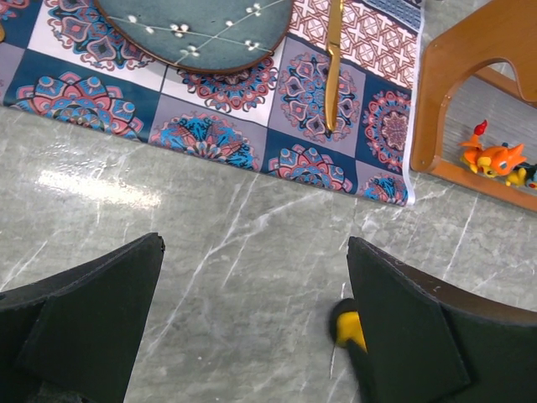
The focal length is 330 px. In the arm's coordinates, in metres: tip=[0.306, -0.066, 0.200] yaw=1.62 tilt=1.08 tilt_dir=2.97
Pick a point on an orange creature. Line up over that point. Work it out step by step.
Orange creature: pixel (495, 161)
Spot straight below the gripper: (190, 247)
Error right in the image ≈ 0.340 m
Error up in the image ≈ 0.105 m
Image right, in the arm's axes = (cos(yaw), sin(yaw)) = (cos(1.62), sin(1.62)) = (-0.049, 0.999)
Image up, in the arm's axes = (-sin(yaw), cos(yaw)) = (-0.999, -0.049)
Move = error right × image right + error up × image up = 0.340 × (-0.049, 0.999) + 0.105 × (-0.999, -0.049) = (-0.122, 0.335) m
Goal = tip + move = (0.306, -0.066) + (-0.122, 0.335) = (0.184, 0.269) m
Distance to move = √((-0.122)² + 0.335²) = 0.357 m
Already lined up (within 0.02 m)? 0.357 ≥ 0.02, so no
